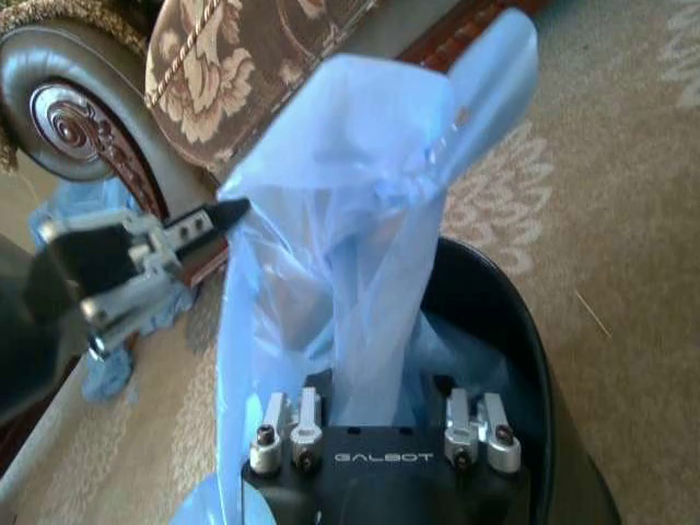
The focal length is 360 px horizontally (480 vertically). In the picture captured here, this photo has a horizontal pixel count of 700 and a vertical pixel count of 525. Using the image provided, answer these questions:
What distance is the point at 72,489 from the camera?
106.1cm

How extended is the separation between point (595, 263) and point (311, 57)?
0.480m

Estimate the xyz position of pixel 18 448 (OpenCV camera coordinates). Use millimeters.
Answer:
(-1486, 595, 1577)

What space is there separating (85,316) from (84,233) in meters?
0.030

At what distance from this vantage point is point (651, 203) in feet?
1.455

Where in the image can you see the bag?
(361,219)

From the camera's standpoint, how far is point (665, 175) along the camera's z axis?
0.448m

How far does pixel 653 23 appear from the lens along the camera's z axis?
56.2cm

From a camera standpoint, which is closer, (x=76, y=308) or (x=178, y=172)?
(x=76, y=308)

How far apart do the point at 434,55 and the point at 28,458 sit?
1.889 metres

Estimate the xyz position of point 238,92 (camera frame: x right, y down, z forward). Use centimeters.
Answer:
(-20.1, -23.3, 62.3)

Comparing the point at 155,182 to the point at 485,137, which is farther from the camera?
the point at 155,182

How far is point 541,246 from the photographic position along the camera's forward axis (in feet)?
1.665

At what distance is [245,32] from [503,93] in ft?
1.764

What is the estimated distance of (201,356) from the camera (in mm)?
965

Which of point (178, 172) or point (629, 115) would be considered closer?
point (629, 115)

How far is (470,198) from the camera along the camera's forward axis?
0.633 meters

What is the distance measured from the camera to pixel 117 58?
0.696 metres

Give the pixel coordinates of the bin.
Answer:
(513, 327)
